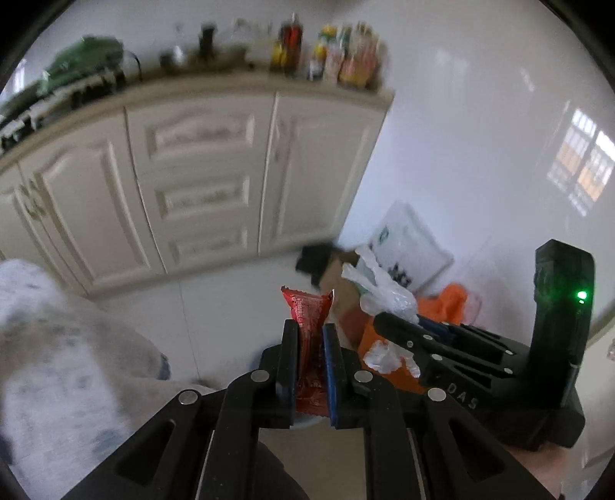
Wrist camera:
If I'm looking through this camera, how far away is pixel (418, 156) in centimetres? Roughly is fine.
68
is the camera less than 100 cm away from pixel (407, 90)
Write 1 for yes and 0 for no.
1
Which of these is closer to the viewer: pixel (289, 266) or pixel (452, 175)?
pixel (452, 175)
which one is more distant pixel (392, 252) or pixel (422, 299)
pixel (392, 252)
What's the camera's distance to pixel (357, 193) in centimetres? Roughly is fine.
102
